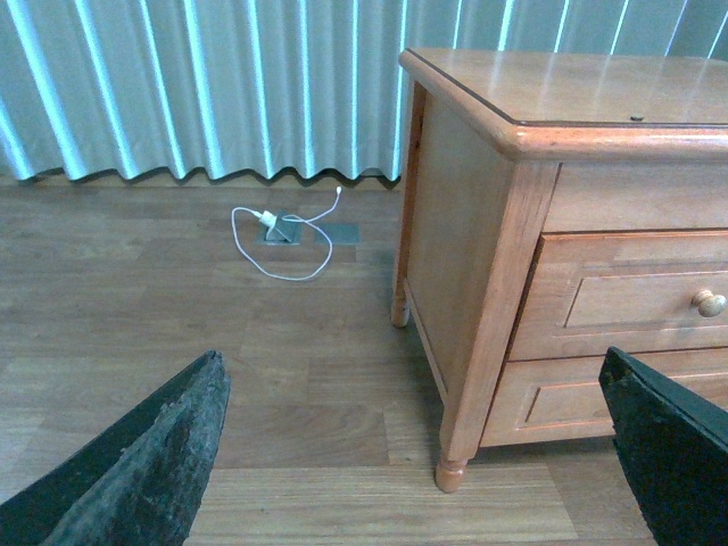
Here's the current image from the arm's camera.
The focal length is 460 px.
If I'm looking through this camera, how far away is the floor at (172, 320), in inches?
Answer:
The floor at (172, 320) sits about 36.5 in away.
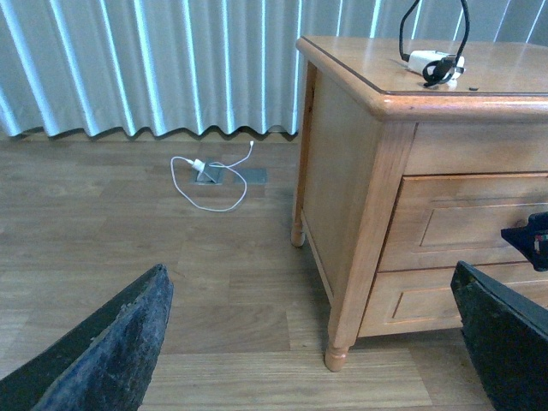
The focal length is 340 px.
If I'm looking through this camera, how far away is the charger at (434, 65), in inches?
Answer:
The charger at (434, 65) sits about 13.6 in away.
